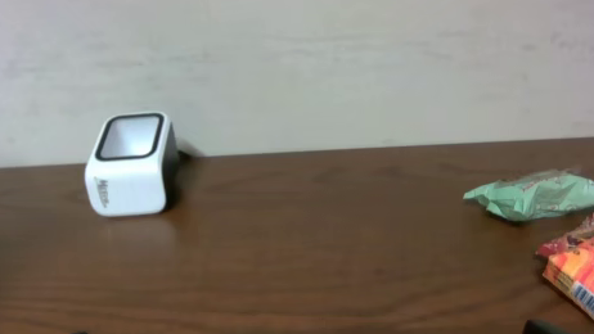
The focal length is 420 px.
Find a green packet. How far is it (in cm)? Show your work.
Pixel: (550, 193)
Edges: (539, 172), (548, 216)
Apparent span = √((548 - 539)² + (216 - 172)²) = 45 px
Physical span ≈ 4.5 cm
Depth = focal length · physical span / apparent span = 420 · 4.5 / 45 = 42.0 cm
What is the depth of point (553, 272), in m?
0.331
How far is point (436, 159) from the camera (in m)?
0.564
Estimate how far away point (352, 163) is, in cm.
57.0
